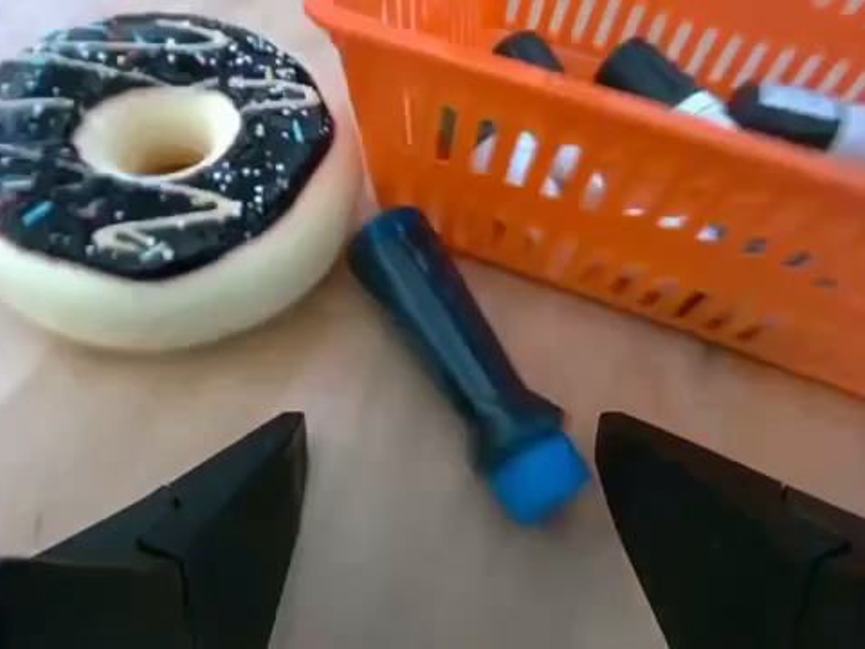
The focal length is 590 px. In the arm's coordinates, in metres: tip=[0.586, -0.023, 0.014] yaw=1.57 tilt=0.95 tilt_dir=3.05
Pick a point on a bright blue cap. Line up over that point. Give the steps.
Bright blue cap: pixel (539, 480)
Going straight down, the gripper lands at: (449, 431)
Gap right in the picture ≈ 0.014 m
Gap up in the picture ≈ -0.011 m
Picture right, in the arm's axes = (cos(yaw), sin(yaw)) = (cos(1.57), sin(1.57)) = (0.001, 1.000)
Picture up, in the arm's axes = (-sin(yaw), cos(yaw)) = (-1.000, 0.001)
Move = gap right * picture right + gap up * picture up = 0.014 * (0.001, 1.000) + (-0.011) * (-1.000, 0.001) = (0.011, 0.014) m
Goal = tip + move = (0.586, -0.023) + (0.011, 0.014) = (0.597, -0.009) m
Length of the move = sqrt(0.011^2 + 0.014^2) = 0.018 m
Lined up before the move (within 0.02 m)? 0.018 < 0.02, so yes
